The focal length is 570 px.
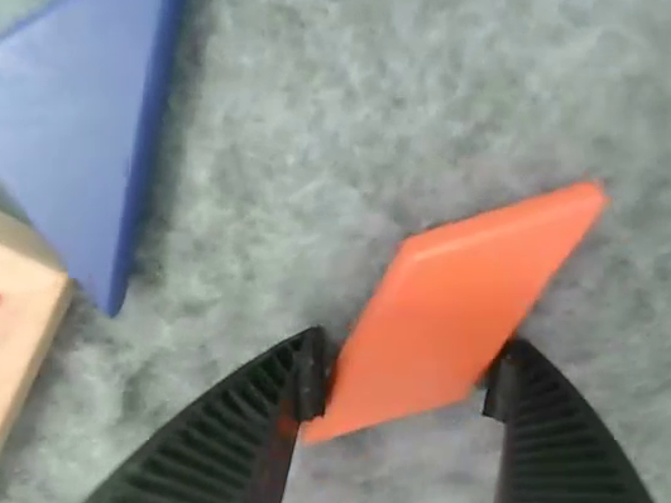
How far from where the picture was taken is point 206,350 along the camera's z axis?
0.396 ft

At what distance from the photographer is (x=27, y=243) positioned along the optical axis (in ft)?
0.348

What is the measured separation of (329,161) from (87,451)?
0.091 m

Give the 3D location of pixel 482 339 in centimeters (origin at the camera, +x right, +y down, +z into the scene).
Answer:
(2.8, 1.7, 10.7)

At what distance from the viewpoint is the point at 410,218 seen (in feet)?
0.347

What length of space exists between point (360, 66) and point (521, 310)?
0.052 m

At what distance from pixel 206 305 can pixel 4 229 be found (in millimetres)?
38

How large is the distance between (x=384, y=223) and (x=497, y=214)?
0.021 metres

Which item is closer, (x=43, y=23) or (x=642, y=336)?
(x=43, y=23)

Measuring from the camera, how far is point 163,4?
0.282 feet

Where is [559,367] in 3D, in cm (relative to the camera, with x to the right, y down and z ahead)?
(4.7, 2.4, 11.8)

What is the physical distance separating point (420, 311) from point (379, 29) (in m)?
0.049

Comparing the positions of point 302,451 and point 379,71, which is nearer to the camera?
point 379,71

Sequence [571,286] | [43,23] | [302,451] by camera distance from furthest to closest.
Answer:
[302,451] → [571,286] → [43,23]

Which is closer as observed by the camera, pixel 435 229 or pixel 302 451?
pixel 435 229

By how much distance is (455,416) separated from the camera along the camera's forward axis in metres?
0.124

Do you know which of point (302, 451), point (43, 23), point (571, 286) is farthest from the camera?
point (302, 451)

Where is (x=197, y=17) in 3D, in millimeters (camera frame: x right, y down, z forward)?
(-22, -38, 94)

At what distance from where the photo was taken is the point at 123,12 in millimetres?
86

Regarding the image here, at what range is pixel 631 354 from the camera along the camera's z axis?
11.5cm

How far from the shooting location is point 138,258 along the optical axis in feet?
0.369

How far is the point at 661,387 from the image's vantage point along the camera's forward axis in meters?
0.118

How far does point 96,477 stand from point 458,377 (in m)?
0.090
